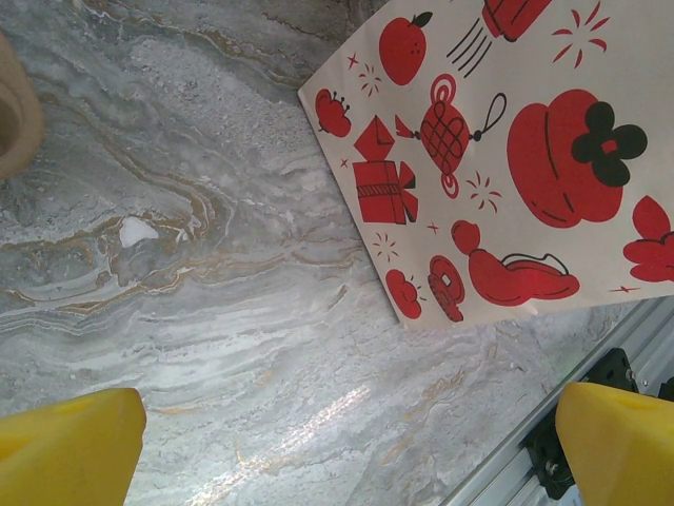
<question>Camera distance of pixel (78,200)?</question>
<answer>24.3cm.</answer>
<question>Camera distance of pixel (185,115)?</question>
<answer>28.1cm.</answer>
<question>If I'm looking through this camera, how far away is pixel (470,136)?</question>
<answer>21.3cm.</answer>
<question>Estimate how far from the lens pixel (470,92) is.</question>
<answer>20.4cm.</answer>
